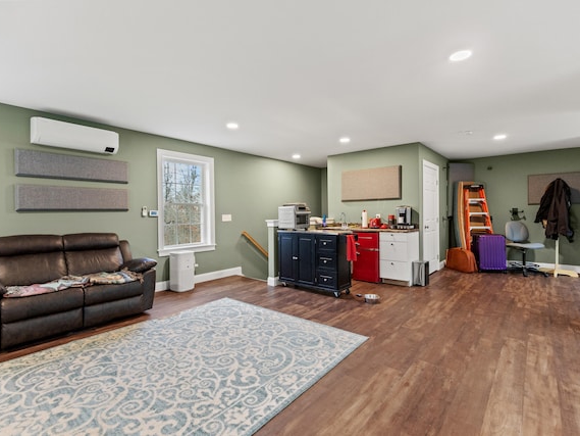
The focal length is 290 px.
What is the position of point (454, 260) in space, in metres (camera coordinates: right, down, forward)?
(3.53, 0.92, 6.49)

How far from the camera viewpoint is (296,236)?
15.5 feet

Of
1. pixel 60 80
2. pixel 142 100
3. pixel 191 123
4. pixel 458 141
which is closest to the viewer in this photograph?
pixel 60 80

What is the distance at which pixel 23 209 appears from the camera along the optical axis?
11.1ft

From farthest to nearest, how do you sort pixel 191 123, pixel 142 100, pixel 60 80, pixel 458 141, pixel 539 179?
pixel 539 179 > pixel 458 141 > pixel 191 123 > pixel 142 100 > pixel 60 80

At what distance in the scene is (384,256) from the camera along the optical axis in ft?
17.1

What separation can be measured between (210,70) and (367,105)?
1.88 metres

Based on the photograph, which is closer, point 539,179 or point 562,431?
point 562,431

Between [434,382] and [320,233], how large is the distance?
254 centimetres

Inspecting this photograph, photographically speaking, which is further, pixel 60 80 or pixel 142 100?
pixel 142 100

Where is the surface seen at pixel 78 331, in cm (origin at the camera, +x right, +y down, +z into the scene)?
(-226, 121, 305)

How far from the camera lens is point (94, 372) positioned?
7.35 feet

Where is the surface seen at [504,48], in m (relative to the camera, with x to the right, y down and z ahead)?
(1.67, -1.32, 2.37)

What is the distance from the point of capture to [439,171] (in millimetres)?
6464

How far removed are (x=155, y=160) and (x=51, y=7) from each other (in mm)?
2990

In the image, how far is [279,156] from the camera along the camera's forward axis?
658 cm

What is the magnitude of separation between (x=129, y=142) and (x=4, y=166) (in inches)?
59.0

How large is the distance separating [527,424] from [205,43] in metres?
3.28

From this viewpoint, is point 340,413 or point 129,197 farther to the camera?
point 129,197

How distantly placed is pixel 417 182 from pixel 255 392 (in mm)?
4531

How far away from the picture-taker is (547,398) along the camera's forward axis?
2030 mm

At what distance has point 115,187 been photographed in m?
4.20

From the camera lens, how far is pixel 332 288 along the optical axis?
14.3 feet
